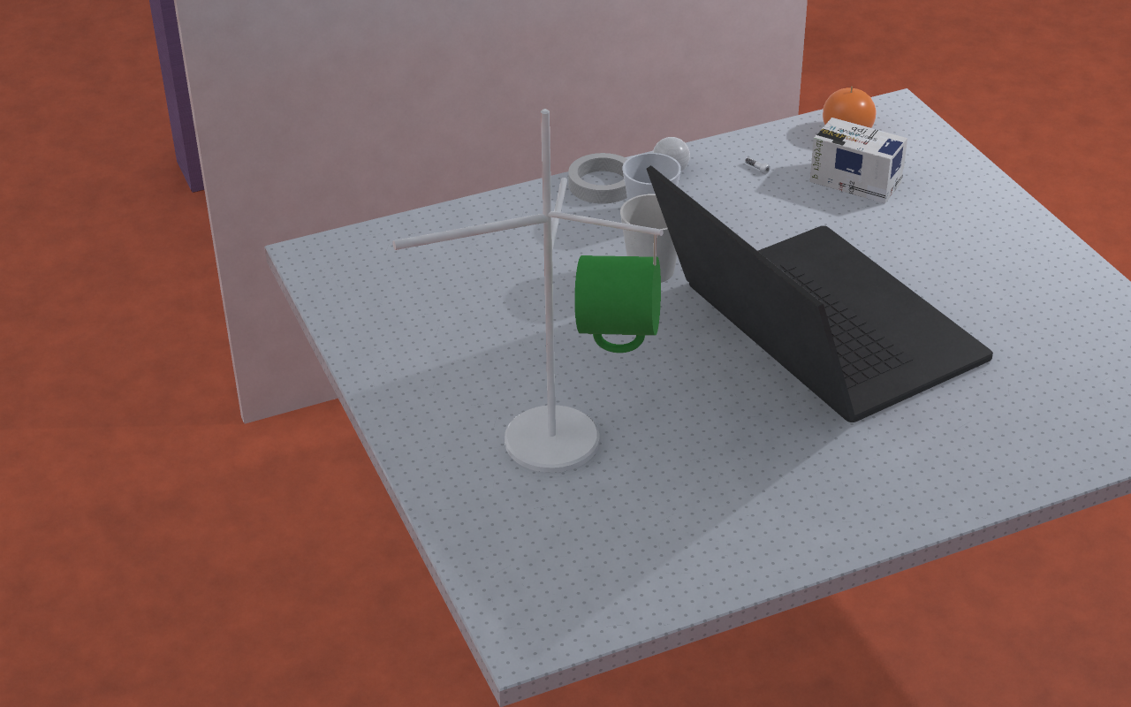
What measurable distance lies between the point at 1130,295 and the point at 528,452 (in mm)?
888

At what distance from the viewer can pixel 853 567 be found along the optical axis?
2.085m

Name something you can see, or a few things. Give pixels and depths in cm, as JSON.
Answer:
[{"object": "laptop", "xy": [793, 324], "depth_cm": 223.2}, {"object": "bolt", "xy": [758, 165], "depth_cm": 273.8}]

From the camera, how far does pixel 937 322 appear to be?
2427 millimetres

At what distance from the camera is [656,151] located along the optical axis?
2.715m

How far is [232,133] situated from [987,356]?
1251mm

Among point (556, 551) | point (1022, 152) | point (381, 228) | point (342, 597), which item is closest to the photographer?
point (556, 551)

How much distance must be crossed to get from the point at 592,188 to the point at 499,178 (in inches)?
19.88

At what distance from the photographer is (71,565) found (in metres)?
2.959

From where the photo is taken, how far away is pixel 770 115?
3.313 meters

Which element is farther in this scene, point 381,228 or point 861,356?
point 381,228

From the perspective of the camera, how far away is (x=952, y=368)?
2348 mm

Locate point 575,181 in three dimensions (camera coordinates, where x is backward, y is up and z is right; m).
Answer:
(-2.685, 0.256, 0.015)

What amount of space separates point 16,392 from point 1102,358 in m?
1.950

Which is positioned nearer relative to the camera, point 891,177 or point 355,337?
point 355,337

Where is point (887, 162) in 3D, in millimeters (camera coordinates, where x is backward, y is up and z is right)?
(-2628, 278, 469)

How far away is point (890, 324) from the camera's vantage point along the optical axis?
2.423m

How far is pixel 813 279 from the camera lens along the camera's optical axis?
2.505m
